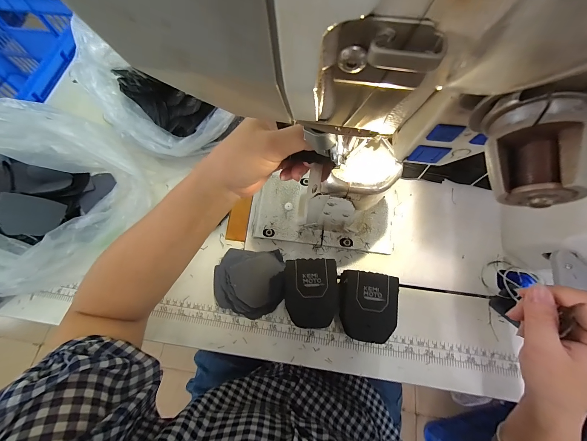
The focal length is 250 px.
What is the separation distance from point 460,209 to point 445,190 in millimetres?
34

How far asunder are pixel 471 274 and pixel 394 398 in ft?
0.891

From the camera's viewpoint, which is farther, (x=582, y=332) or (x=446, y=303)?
(x=446, y=303)

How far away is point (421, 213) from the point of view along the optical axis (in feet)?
1.223

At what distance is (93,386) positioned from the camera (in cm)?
20.7

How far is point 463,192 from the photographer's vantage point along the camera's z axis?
371 mm

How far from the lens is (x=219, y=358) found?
17.27 inches

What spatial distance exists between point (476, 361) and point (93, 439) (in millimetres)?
392

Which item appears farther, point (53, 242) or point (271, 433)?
point (53, 242)

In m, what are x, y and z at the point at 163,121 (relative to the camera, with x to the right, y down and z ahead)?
(-0.207, -0.158, 0.405)

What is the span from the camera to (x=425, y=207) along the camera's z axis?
1.226ft

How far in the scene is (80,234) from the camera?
357mm

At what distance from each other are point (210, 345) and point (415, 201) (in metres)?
0.349

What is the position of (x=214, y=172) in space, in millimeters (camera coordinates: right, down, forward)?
(-62, -38, 200)

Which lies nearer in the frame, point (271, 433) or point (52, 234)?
point (271, 433)

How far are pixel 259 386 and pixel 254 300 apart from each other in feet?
0.409

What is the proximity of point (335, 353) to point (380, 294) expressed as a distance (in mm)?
103

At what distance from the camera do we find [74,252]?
0.338m

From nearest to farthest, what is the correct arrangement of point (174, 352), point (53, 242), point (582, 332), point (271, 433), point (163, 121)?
1. point (582, 332)
2. point (271, 433)
3. point (53, 242)
4. point (163, 121)
5. point (174, 352)

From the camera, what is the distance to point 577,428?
0.209 m

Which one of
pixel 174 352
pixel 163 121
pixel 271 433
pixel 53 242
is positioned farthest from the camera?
pixel 174 352

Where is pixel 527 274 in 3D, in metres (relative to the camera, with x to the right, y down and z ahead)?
(0.319, 0.073, 0.345)

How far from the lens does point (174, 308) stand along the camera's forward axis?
347 millimetres
